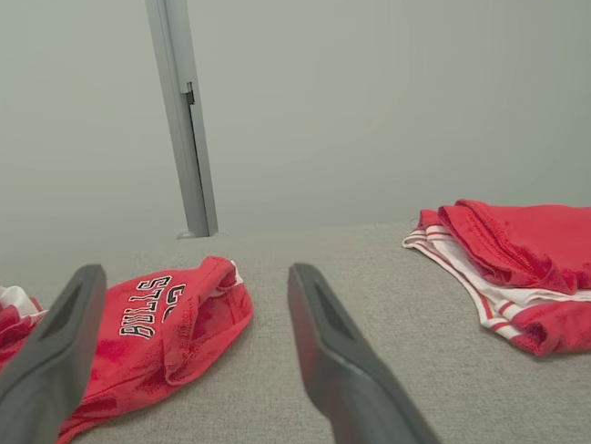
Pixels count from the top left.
| viewer distance to point (x=80, y=212) | 0.805 metres |
| viewer distance to point (x=80, y=201) | 0.795 metres |
| viewer distance to point (x=129, y=130) | 0.751 metres |
| viewer distance to point (x=17, y=213) | 0.794 metres |
| viewer distance to point (x=205, y=222) | 0.837 metres |
| viewer distance to point (x=184, y=154) | 0.779 metres |
